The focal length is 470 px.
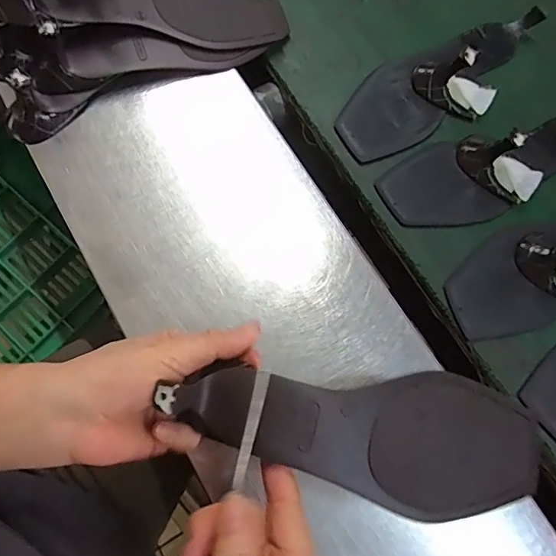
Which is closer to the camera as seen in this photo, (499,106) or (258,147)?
(258,147)

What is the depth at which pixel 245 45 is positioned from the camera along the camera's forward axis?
44.0 cm

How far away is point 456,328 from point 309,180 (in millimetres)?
176

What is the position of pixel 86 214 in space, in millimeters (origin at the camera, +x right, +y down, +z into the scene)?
(-159, -52, 387)

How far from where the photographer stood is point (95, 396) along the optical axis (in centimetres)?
25.5

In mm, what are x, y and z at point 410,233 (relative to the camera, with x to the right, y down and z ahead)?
(118, -40, 419)

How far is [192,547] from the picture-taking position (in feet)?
0.81

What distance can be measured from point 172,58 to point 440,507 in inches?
16.12

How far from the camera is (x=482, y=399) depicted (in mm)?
297

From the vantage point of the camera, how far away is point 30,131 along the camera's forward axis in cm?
39.2

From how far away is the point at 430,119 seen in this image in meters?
0.46

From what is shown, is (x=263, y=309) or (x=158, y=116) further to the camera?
(x=158, y=116)

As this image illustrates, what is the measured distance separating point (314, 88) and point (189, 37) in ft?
0.41

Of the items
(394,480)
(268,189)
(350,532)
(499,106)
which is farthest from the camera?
(499,106)

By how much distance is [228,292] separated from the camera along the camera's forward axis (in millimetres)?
372

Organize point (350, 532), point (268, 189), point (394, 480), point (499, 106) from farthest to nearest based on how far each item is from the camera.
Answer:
1. point (499, 106)
2. point (268, 189)
3. point (350, 532)
4. point (394, 480)

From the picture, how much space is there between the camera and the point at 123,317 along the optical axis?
0.36 meters

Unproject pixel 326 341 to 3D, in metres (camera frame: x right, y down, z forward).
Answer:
(0.038, 0.049, 0.367)

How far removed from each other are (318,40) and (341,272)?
0.813 ft

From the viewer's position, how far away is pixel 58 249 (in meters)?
0.61

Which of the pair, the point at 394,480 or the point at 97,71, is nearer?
the point at 394,480

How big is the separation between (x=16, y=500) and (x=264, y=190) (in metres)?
0.29

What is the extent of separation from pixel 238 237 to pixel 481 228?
21.9 cm
